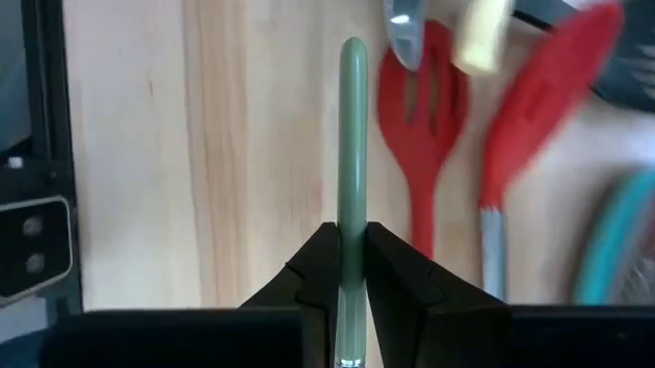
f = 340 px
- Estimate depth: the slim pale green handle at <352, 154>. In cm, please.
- Depth: 9.9 centimeters.
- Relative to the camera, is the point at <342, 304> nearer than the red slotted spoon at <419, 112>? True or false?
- True.
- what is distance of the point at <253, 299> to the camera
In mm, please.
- About 63 millimeters.
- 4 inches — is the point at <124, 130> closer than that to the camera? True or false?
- False.
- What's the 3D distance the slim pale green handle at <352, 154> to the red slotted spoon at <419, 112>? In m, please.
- 0.101 meters
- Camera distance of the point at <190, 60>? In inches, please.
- Roughly 7.2 inches.
